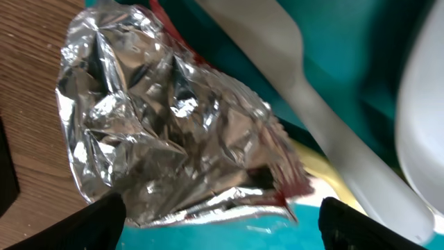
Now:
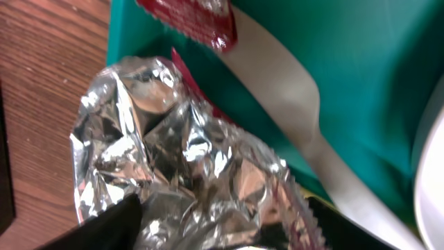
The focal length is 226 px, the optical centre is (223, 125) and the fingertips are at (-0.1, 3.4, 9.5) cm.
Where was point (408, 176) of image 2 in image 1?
[392, 119]
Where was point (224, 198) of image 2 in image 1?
[213, 149]
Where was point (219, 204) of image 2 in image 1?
[208, 156]
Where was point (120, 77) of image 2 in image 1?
[98, 27]
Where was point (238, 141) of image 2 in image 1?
[223, 90]
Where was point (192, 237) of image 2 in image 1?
[184, 189]
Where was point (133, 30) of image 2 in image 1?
out of view
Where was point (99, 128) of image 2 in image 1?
[84, 84]
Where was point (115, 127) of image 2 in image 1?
[100, 82]
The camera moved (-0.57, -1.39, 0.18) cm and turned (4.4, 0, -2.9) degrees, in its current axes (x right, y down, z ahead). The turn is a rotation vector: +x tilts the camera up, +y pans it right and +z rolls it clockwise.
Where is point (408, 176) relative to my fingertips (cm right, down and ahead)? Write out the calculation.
Match in image 1: (392, 119)
Lens distortion: small
With the camera's turn undone = (392, 119) rotated by (-4.4, 0, 2.9) degrees = (392, 145)
Shift in y = 145 − 176 = -31 px
Pixels from centre = 145 − 125 = 20 px
Depth = (focal length × move down − pixels from centre × move ahead) / shift = (226 × (-1.39) − 20 × 0.18) / (-31) = (-314.14 − 3.6) / (-31) = -317.74 / (-31) = 10.2 cm
Right of the camera ≈ 8.5 cm
Down from the camera ≈ 2.4 cm
Offset = (right, down, depth) − fingertips = (8.5, 2.4, 10.2) − (-0.1, 3.4, 9.5) = (8.6, -1.0, 0.7) cm
Would the fingertips close on that exact spot? no
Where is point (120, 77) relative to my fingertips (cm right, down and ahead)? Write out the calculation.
Match in image 1: (98, 27)
Lens distortion: small
With the camera's turn undone = (98, 27) rotated by (-4.4, 0, 2.9) degrees = (106, 41)
Shift in y = 41 − 77 = -36 px
Pixels from centre = 41 − 125 = -84 px
Depth = (focal length × move down − pixels from centre × move ahead) / shift = (226 × (-1.39) − (-84) × 0.18) / (-36) = (-314.14 − (-15.12)) / (-36) = -299.02 / (-36) = 8.3 cm
Right of the camera = (x − centre x) × depth / focal length = (120 − 223) × 8.3 / 226 = -3.8 cm
Down from the camera = (y − centre y) × depth / focal length = (77 − 125) × 8.3 / 226 = -1.8 cm
Offset = (right, down, depth) − fingertips = (-3.8, -1.8, 8.3) − (-0.1, 3.4, 9.5) = (-3.7, -5.2, -1.2) cm
Would the fingertips close on that exact spot? no
